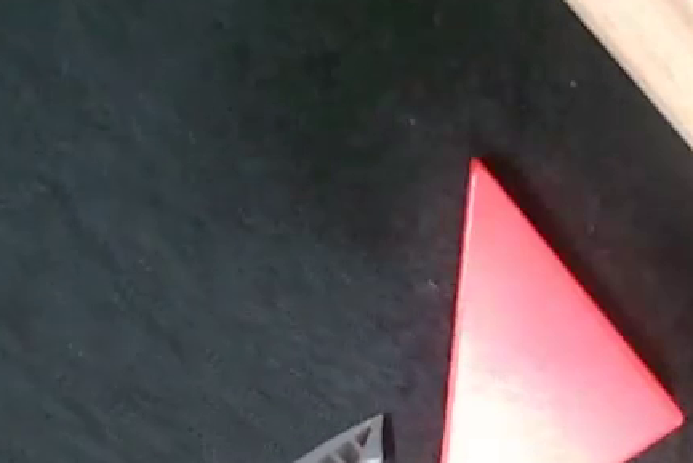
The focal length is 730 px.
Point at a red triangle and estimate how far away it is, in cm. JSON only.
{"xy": [556, 401], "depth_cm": 14.7}
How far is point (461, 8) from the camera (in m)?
0.13
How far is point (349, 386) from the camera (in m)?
0.15
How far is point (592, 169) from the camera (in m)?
0.14
